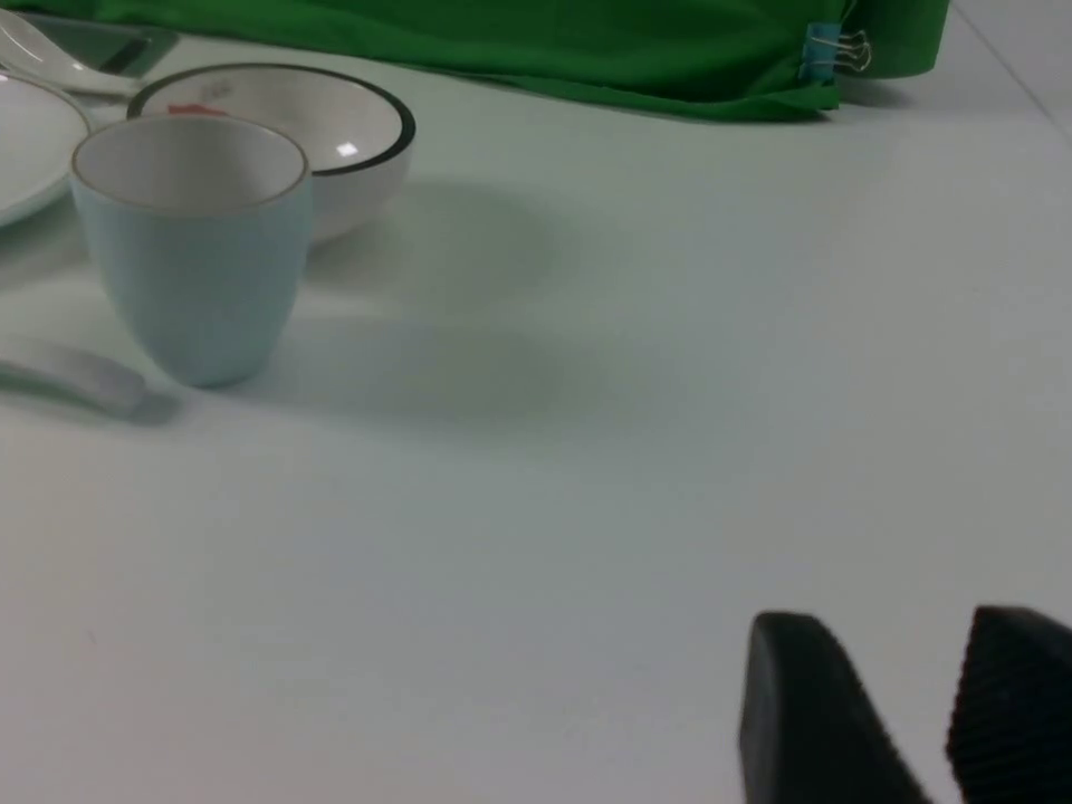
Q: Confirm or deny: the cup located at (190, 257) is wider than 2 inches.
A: Yes
